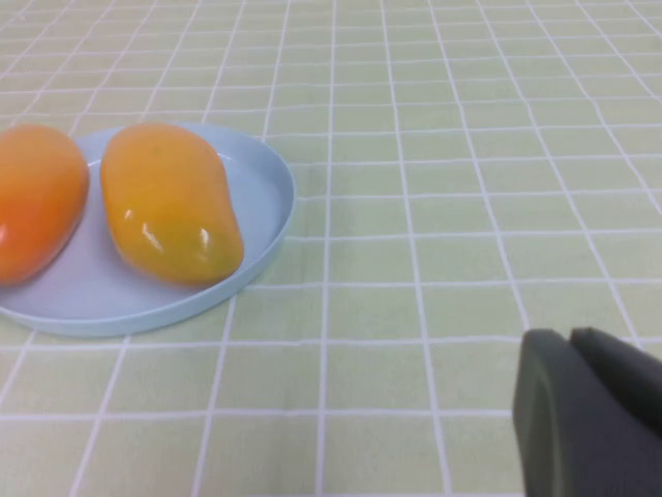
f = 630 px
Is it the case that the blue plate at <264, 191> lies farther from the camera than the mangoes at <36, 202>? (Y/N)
Y
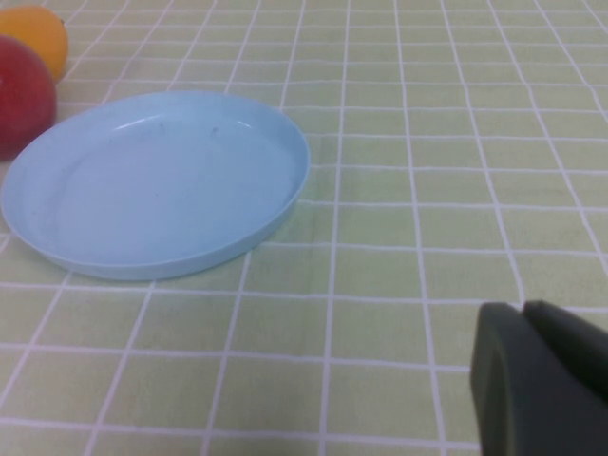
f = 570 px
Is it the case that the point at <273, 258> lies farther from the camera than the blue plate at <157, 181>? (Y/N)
N
